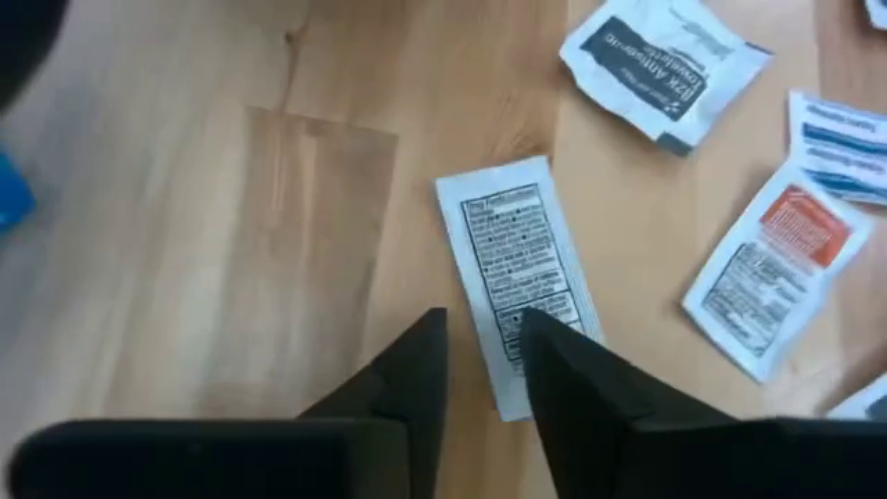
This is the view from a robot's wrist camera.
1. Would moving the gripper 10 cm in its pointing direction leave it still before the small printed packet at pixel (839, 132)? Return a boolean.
False
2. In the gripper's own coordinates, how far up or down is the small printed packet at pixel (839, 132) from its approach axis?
4.3 cm up
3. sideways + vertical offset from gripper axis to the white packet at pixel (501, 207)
0.4 cm to the right, 2.6 cm up
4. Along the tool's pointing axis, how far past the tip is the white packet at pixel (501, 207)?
2.1 cm
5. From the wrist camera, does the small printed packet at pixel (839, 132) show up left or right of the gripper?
Right
